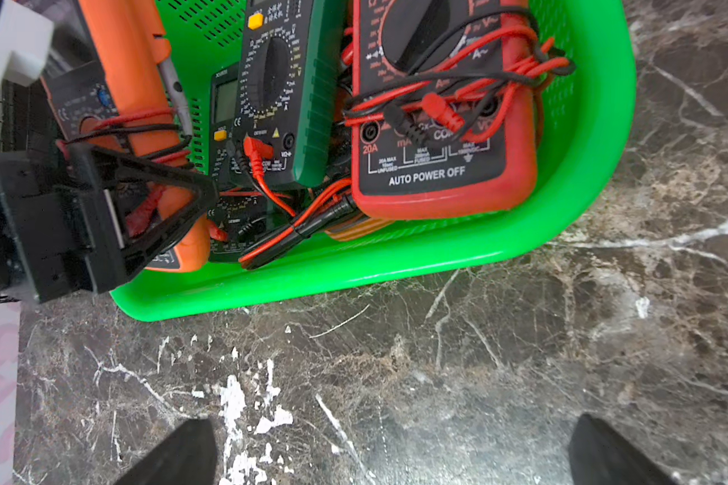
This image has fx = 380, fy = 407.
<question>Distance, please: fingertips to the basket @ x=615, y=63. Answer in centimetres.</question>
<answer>15</answer>
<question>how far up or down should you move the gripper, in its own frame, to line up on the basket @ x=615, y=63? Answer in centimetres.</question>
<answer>8 up</answer>
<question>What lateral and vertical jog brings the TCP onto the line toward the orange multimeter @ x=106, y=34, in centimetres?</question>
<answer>16 to the left / 8 up</answer>
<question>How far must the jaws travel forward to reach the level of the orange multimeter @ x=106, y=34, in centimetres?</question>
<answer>17</answer>
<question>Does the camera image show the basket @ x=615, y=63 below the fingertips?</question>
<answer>no</answer>
